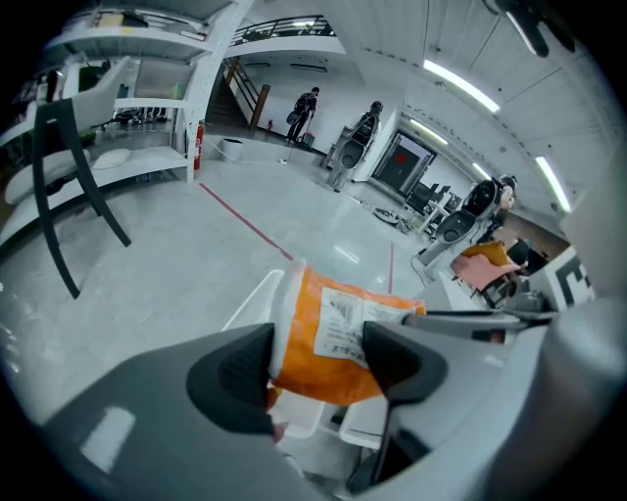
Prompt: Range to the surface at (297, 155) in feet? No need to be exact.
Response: 9

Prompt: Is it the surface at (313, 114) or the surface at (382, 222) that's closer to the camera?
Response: surface at (382, 222)

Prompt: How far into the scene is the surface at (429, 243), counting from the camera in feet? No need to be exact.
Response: 9

